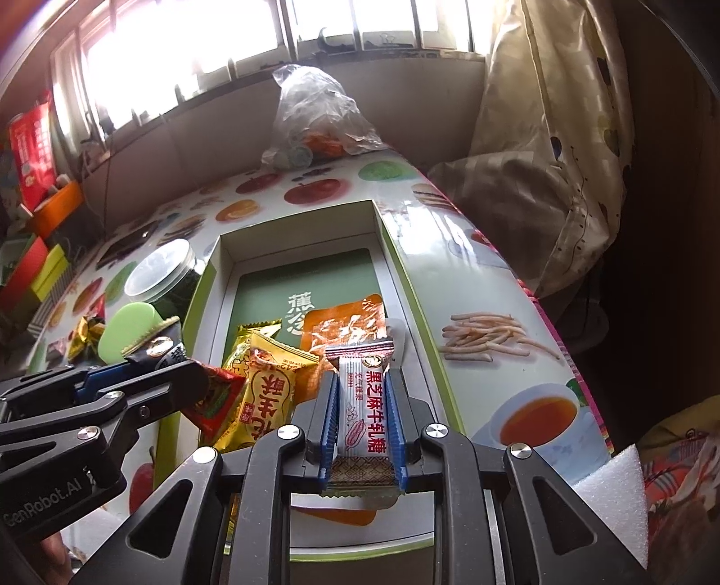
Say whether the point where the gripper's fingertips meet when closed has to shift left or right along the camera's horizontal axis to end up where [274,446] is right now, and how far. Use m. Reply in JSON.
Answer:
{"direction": "left", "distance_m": 0.026}

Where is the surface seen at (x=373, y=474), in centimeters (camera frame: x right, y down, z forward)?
(0.5, 6.1, 8.8)

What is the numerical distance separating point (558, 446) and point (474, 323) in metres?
0.09

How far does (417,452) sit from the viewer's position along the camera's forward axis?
0.07 m

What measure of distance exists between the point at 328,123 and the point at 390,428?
0.45 m

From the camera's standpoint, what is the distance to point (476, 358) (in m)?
0.15

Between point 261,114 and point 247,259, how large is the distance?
441 mm

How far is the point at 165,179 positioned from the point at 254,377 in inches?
26.26

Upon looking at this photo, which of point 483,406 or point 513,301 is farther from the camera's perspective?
point 513,301

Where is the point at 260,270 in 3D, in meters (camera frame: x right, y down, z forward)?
(-0.089, -0.033, 0.241)

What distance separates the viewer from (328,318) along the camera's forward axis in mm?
173

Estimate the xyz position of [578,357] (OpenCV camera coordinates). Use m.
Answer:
(0.543, 0.125, 0.520)

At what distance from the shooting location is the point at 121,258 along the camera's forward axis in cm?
36.4

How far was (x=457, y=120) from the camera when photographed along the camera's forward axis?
51.8 cm

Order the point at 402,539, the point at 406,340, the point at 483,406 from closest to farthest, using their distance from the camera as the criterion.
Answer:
the point at 402,539
the point at 483,406
the point at 406,340

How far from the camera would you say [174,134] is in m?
0.45

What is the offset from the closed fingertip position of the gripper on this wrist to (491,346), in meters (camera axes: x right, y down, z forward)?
(0.079, -0.012, 0.025)

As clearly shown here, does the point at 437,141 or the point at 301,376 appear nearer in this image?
the point at 301,376

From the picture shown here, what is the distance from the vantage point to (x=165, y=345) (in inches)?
4.35

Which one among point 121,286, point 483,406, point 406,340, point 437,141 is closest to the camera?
point 483,406

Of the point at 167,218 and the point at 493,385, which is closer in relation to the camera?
the point at 493,385

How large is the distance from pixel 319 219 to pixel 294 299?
0.256 feet

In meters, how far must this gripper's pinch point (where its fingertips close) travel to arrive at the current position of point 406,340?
0.05

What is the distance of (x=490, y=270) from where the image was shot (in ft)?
0.65

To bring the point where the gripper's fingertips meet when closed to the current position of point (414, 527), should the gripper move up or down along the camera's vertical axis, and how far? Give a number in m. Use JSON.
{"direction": "down", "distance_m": 0.064}

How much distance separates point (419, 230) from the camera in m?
0.25

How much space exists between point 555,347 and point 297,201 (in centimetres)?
33.3
